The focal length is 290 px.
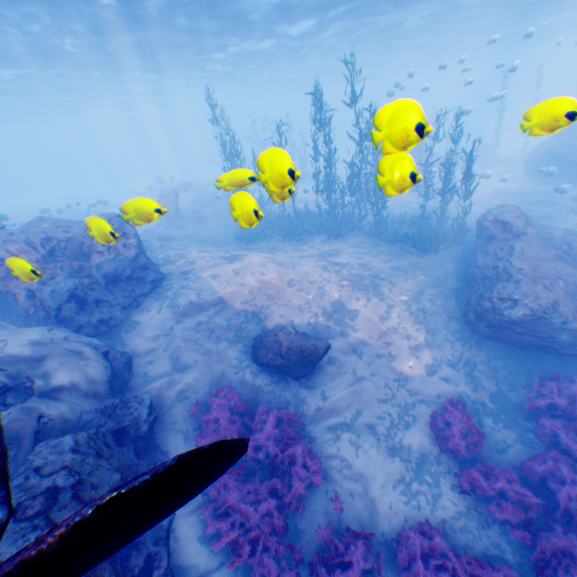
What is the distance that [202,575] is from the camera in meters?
5.61

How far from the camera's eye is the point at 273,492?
684cm

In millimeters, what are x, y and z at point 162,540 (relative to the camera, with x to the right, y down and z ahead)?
(-2534, 5077, 5812)

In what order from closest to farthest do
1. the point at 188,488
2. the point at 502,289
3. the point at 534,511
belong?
1. the point at 188,488
2. the point at 534,511
3. the point at 502,289

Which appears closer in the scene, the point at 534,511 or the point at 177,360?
the point at 534,511

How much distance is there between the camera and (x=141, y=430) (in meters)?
6.81

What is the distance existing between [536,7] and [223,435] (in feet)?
134

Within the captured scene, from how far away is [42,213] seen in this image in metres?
19.3

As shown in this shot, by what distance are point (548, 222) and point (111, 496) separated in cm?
2021

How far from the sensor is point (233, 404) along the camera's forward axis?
8.09 metres

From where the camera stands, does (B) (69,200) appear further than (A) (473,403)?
Yes

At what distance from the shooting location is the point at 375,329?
10.0m

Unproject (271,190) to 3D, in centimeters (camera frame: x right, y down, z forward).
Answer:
(-23, -135, 399)

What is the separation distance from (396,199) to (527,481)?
19.8 meters

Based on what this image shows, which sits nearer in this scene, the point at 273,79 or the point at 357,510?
the point at 357,510

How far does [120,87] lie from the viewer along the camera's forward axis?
114 ft

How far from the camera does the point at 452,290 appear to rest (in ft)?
36.7

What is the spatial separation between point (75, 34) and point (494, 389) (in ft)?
97.8

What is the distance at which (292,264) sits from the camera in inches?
476

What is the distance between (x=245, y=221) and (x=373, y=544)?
6.92m

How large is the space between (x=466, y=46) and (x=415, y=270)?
42578mm

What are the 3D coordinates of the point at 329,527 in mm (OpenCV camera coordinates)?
(868, 5062, 6102)

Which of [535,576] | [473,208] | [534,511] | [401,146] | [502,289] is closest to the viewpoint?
[401,146]
